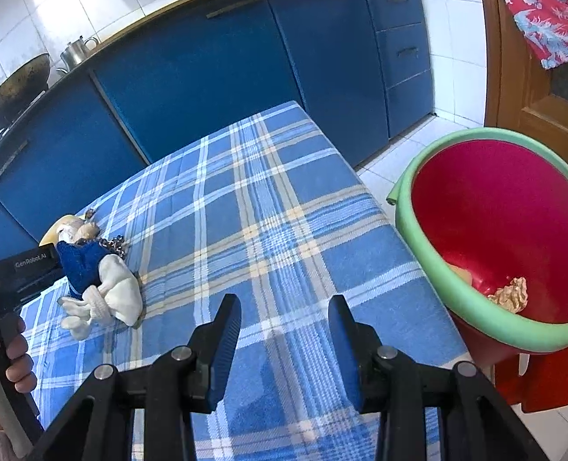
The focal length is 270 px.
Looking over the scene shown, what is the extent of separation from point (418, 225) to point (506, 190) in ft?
0.669

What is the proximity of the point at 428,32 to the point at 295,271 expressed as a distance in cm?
129.9

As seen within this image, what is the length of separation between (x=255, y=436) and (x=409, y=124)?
4.209 feet

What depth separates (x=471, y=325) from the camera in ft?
0.447

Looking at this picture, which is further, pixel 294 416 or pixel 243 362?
pixel 243 362

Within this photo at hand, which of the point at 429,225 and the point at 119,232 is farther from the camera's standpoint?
the point at 429,225

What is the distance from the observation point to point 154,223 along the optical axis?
27.8 cm

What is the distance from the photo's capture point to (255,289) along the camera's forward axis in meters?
0.181

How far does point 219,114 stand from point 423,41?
3.184ft

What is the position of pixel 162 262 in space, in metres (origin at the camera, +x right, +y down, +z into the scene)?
(-0.112, 0.029, 0.232)

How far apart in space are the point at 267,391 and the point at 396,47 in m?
1.137

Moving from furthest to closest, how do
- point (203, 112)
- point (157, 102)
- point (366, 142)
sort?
point (366, 142)
point (203, 112)
point (157, 102)

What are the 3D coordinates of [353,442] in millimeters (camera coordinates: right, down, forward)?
(34, 105, 101)

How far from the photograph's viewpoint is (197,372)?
72mm

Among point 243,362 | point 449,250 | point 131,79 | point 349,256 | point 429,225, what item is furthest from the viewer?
point 131,79

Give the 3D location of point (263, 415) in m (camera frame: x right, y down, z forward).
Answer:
(-0.012, 0.102, 0.124)

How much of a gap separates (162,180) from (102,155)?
1.071ft

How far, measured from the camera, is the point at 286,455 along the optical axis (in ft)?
0.343

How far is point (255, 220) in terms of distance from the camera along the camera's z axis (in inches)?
8.88

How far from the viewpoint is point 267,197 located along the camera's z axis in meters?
0.240

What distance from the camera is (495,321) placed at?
12.0cm

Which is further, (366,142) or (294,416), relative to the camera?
(366,142)

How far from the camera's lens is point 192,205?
272 millimetres
